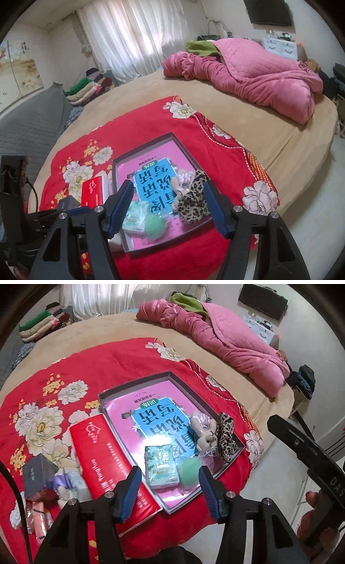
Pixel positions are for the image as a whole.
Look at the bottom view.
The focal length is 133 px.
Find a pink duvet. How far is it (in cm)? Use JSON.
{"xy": [226, 337], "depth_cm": 53.8}
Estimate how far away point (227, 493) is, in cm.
7.7
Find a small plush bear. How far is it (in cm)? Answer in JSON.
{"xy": [202, 430], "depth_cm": 28.0}
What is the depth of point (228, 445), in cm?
24.5
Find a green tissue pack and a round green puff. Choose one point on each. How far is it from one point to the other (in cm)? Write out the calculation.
Green tissue pack: pixel (162, 467), depth ≈ 22.1 cm
Round green puff: pixel (189, 473), depth ≈ 22.0 cm
Gap in the image plane ≈ 4.9 cm
Depth gap = 22.1 - 22.0 = 0.1 cm
Distance = √(gap in the image plane² + depth gap²) = √(4.9² + 0.1²) = 4.9 cm
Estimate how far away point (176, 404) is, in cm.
34.2
